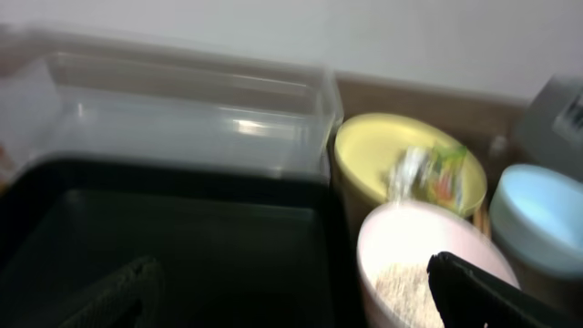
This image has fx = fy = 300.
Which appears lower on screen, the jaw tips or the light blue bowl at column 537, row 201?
The jaw tips.
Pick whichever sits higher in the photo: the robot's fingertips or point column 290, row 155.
Point column 290, row 155.
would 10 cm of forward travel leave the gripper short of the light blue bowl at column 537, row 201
Yes.
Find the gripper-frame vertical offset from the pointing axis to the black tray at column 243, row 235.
Down by 10.4 cm.
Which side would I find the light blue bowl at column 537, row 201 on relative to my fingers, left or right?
Right.
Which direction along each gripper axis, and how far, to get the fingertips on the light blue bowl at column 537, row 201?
Right by 28.6 cm, down by 11.8 cm, forward by 21.9 cm.
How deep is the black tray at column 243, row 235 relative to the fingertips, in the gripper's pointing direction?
14.2 cm.
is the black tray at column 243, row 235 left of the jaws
Yes.
